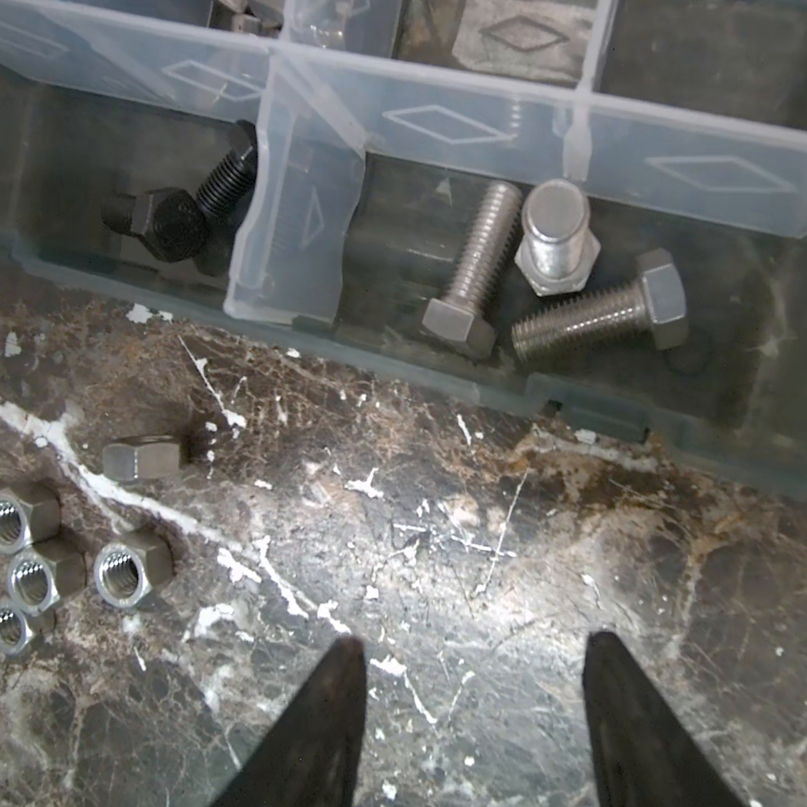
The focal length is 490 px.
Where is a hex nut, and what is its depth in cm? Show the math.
Position in the image: (44, 573)
Endpoints: (31, 547), (59, 602)
Size in pixels = √((59 − 31)² + (602 − 547)²) = 62 px
Real size ≈ 2.3 cm
Depth = focal length × real size ÷ size in pixels = 490 × 2.3 ÷ 62 = 18.2 cm
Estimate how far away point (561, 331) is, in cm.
14.7
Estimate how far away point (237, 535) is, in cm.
18.7
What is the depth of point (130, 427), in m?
0.194
